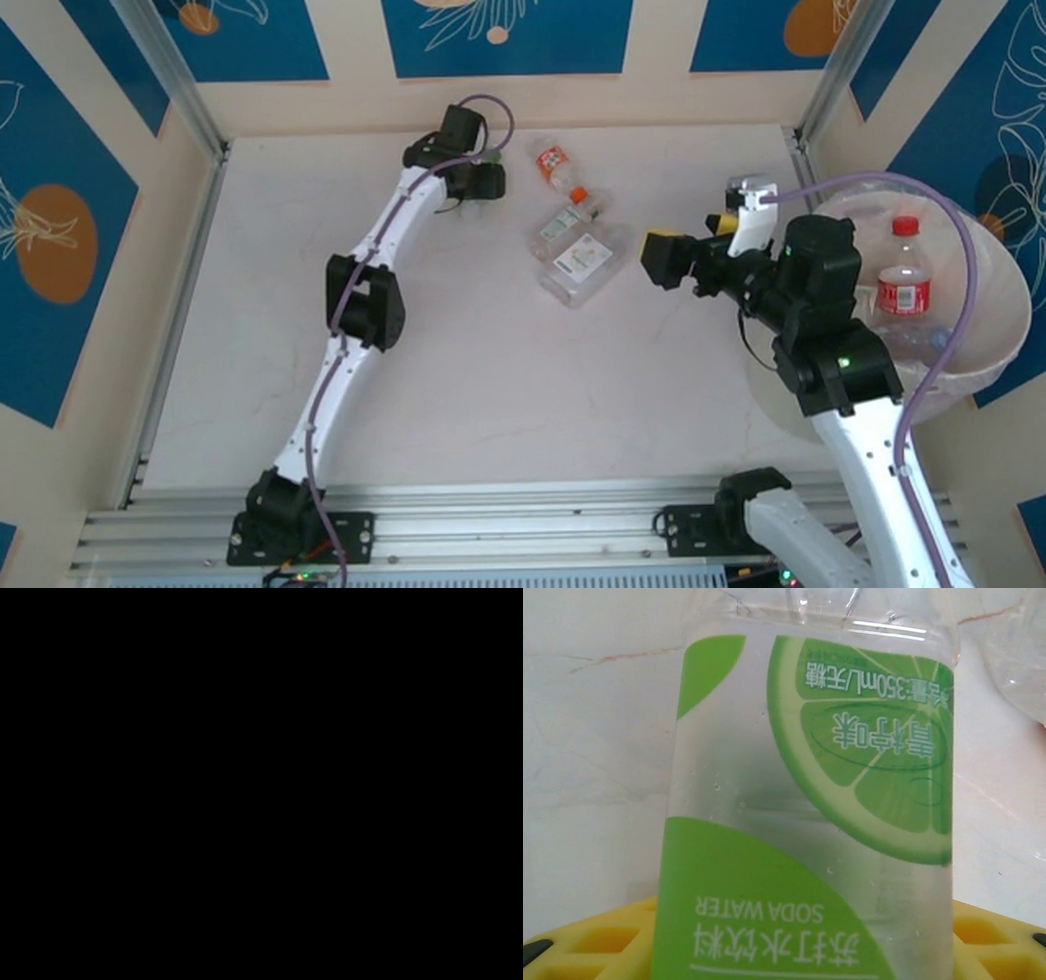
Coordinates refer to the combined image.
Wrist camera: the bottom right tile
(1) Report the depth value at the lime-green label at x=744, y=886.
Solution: ~0.051 m
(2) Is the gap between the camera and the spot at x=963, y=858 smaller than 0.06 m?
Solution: no
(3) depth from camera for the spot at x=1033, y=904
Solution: ~0.117 m
